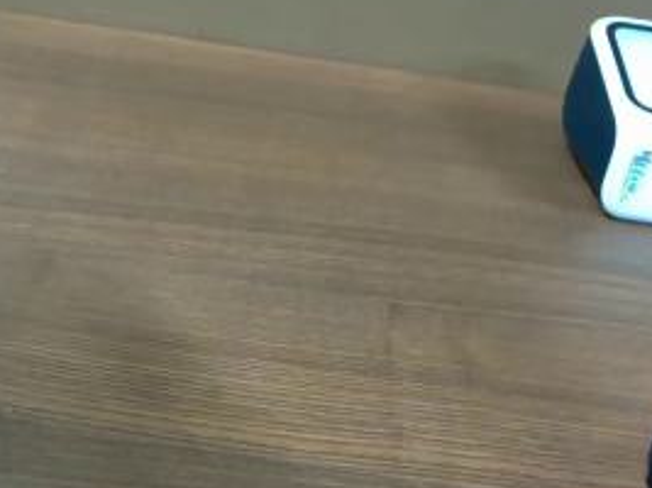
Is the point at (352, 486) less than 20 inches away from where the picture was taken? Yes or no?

yes

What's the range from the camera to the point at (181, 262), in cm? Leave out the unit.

39.1

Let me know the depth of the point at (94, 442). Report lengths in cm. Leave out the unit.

29.9

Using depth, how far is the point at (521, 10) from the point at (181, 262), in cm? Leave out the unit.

35.1

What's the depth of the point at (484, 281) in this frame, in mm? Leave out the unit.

426

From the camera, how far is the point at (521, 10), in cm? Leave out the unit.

59.7

